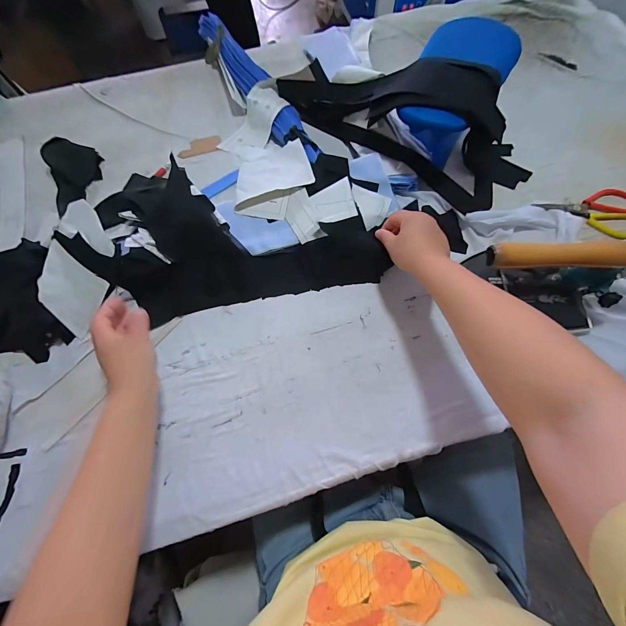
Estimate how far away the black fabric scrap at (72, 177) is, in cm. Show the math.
Endpoints: (59, 137), (60, 218)
True size: about 14.8 cm
Size in the image = sqrt((60 - 59)^2 + (218 - 137)^2) = 81 px
Focal length: about 300 px
Depth = focal length * true size / size in the image = 300 * 14.8 / 81 = 54.8 cm
